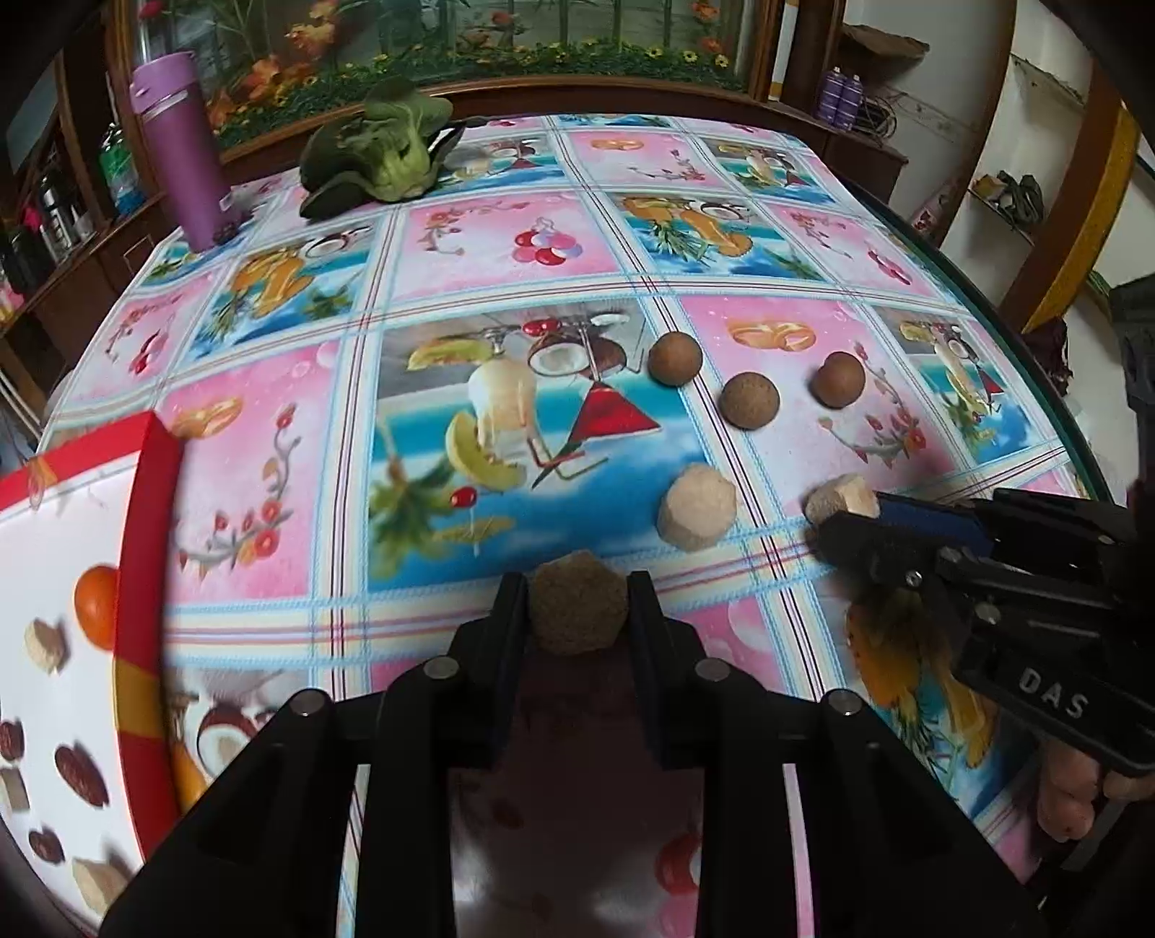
deeper object, the tan faceted fruit block vs the green leafy vegetable = The green leafy vegetable.
estimated 3D distance, the green leafy vegetable seen at (382,156) to the tan faceted fruit block seen at (577,605) = 31 cm.
